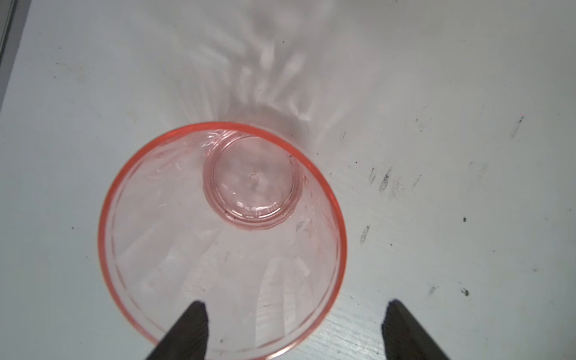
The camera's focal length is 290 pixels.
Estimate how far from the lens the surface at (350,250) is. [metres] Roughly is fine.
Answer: 0.20 m
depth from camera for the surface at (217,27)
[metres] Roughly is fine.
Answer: 0.16 m
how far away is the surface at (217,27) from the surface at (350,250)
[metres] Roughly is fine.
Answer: 0.16 m
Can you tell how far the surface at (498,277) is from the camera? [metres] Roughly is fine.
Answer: 0.21 m
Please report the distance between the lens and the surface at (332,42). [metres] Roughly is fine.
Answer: 0.17 m
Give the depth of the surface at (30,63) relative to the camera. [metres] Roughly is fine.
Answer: 0.17 m
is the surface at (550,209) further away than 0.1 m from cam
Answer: yes
